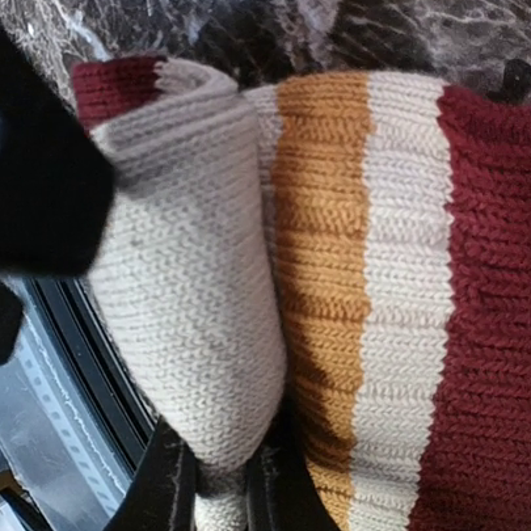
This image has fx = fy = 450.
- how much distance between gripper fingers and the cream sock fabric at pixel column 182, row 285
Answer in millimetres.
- 32 mm in a straight line.
